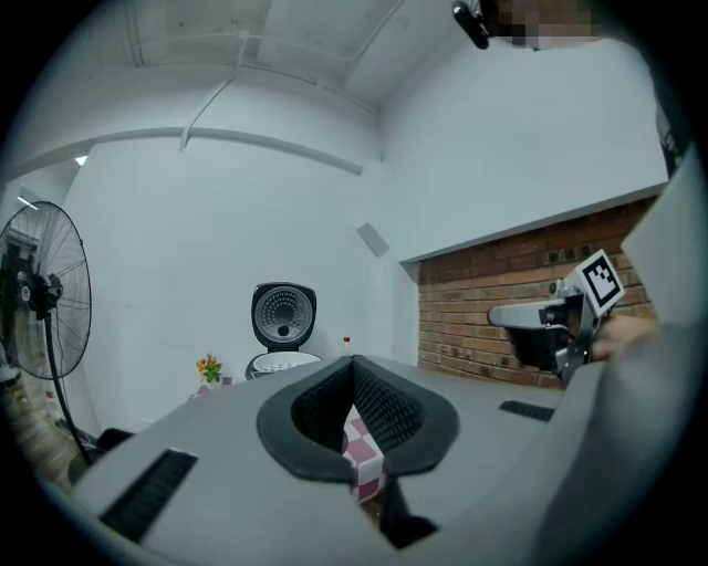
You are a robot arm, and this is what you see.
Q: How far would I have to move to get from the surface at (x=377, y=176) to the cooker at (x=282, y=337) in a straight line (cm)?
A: 112.3 centimetres.
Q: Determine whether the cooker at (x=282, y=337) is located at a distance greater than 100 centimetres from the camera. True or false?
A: False.
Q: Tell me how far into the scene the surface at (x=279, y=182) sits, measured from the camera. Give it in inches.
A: 34.0 inches.
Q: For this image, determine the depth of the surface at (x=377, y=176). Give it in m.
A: 1.029 metres.
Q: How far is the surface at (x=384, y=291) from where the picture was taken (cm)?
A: 100.5 centimetres.
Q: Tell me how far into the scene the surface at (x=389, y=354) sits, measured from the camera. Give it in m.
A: 0.891 metres.
